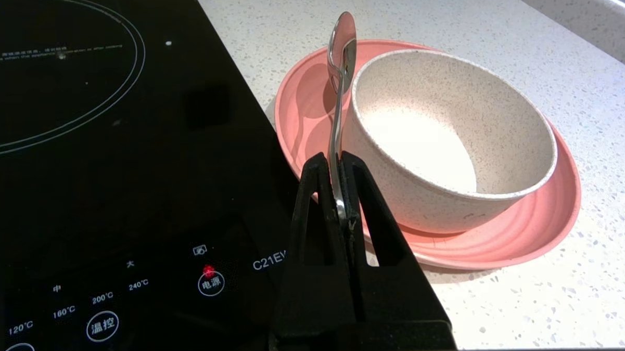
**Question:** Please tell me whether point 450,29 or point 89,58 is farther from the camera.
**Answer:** point 450,29

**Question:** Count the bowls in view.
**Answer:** There is one bowl.

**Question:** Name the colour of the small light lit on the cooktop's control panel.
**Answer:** Red

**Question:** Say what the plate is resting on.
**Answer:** The plate is resting on the speckled countertop.

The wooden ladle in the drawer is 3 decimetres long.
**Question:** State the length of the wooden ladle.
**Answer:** 3 decimetres

